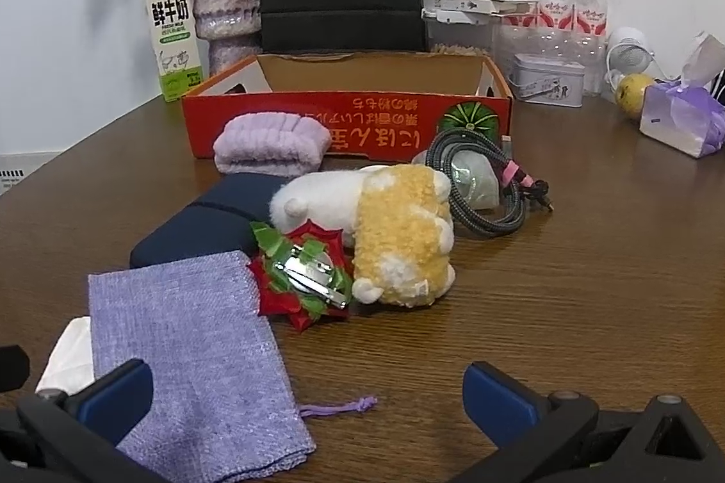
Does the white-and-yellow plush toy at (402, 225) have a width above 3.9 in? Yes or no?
no
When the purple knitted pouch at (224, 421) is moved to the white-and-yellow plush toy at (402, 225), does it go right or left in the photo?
right
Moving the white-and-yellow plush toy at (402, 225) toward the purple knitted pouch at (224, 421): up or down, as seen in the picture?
down
